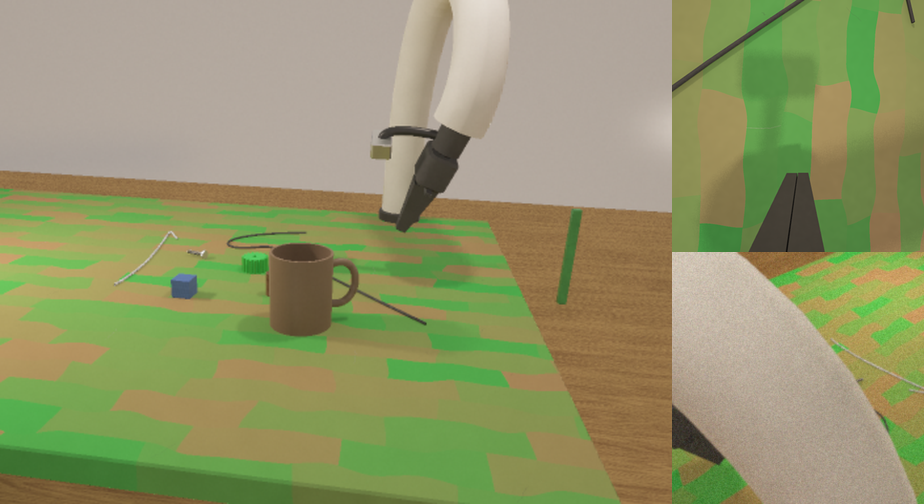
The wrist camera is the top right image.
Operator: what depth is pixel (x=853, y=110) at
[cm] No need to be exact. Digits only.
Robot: 20
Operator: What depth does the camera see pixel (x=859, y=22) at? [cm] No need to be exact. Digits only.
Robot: 21
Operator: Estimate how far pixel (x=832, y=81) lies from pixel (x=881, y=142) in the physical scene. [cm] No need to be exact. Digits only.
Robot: 10
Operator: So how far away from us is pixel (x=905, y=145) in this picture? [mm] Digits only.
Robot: 219
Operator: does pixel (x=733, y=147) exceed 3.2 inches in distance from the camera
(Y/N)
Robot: Y.
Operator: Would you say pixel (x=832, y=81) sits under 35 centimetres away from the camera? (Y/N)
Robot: Y.
